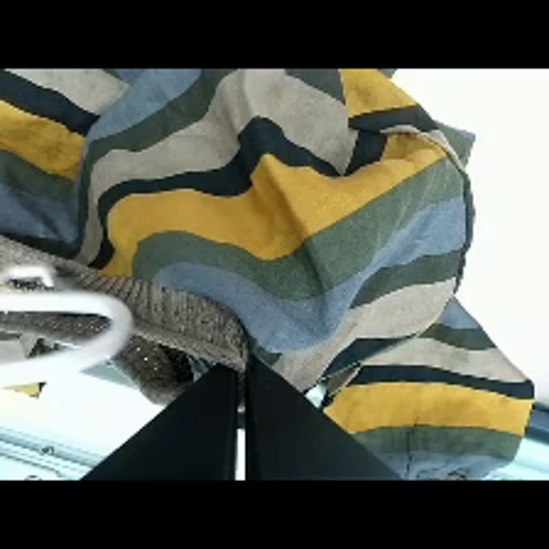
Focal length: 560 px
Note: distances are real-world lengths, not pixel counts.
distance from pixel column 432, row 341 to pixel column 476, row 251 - 6.4 cm.
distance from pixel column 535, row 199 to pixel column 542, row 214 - 1.0 cm.
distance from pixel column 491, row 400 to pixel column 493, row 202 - 13.2 cm.
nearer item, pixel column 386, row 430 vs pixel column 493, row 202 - Pixel column 493, row 202.
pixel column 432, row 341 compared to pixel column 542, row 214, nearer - Pixel column 542, row 214.
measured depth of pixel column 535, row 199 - 29.6 cm.
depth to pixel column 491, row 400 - 35.8 cm.
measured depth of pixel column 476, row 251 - 31.5 cm.
